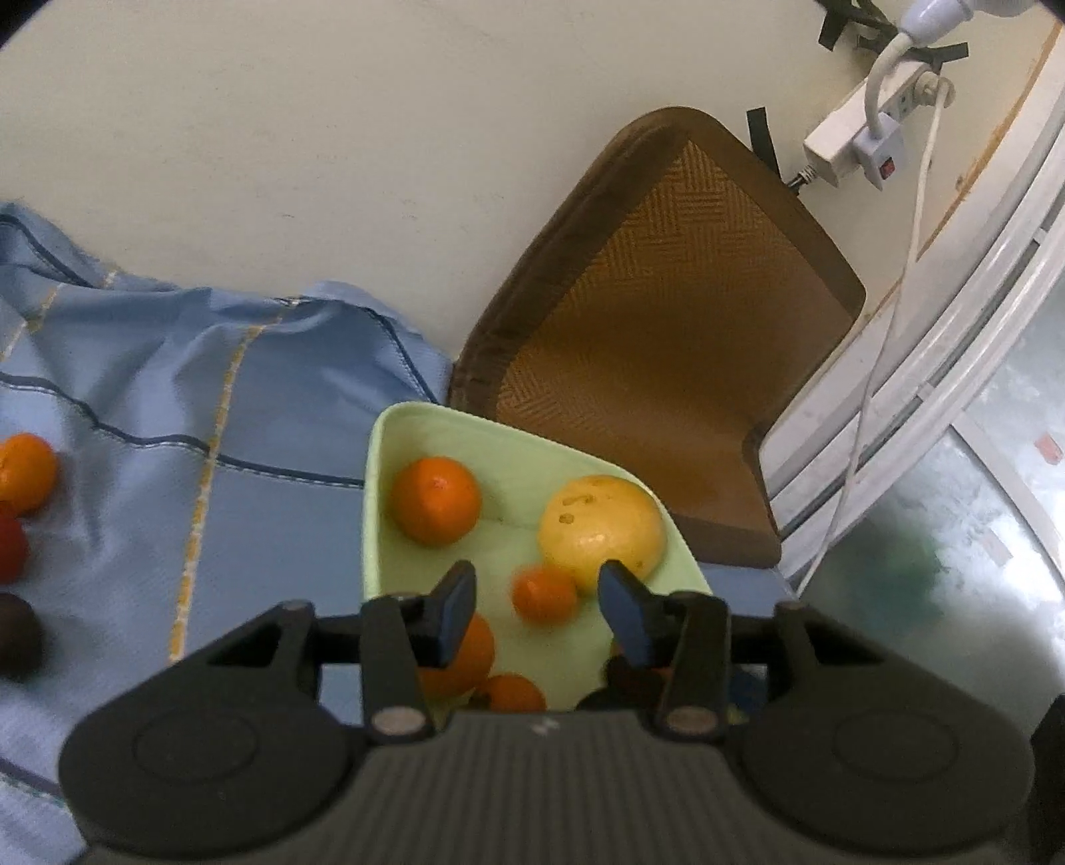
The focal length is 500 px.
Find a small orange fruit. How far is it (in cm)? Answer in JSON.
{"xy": [544, 593], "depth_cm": 22.0}
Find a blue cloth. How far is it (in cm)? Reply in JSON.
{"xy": [167, 400], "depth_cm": 19.0}
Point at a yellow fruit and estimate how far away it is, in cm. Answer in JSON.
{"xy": [601, 533], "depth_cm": 23.1}
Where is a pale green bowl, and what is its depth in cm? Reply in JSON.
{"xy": [400, 426], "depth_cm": 21.5}
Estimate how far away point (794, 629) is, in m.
0.081
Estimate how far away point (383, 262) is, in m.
0.282
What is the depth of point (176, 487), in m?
0.167
